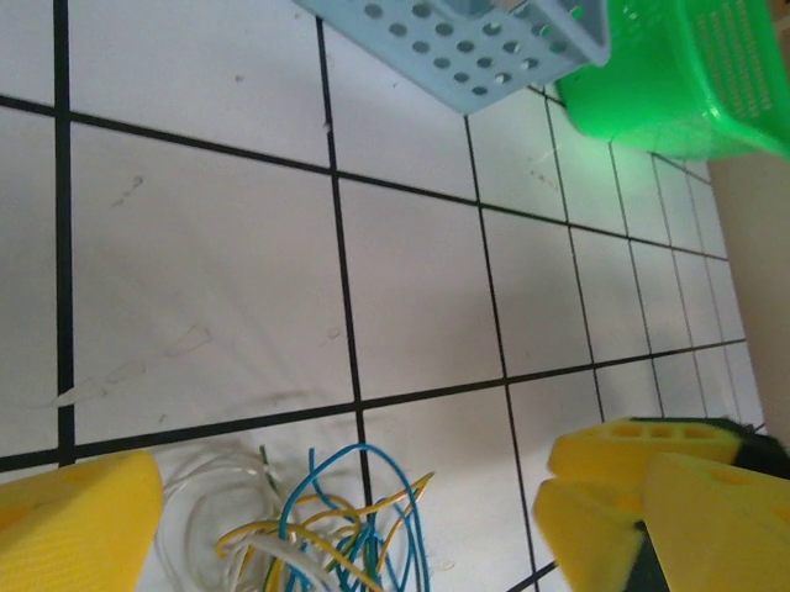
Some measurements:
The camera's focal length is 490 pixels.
Which direction, left or right, would you tug the green basket at (691,74) to get it nearer the middle of the image?
left
Starting from the middle of the photo, should the arm slide left or right to avoid the green basket at (691,74)?
left
